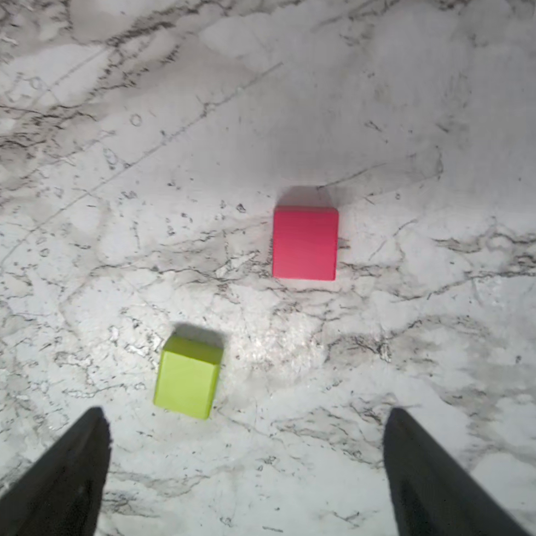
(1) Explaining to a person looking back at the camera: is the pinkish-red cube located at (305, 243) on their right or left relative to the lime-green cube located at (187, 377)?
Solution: left
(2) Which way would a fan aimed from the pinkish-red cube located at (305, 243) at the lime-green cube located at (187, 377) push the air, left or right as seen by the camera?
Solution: left
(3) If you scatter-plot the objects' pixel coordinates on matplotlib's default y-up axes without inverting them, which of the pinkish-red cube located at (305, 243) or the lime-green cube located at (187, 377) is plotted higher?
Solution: the lime-green cube
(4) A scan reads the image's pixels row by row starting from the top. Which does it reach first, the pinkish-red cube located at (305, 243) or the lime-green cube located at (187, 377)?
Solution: the pinkish-red cube
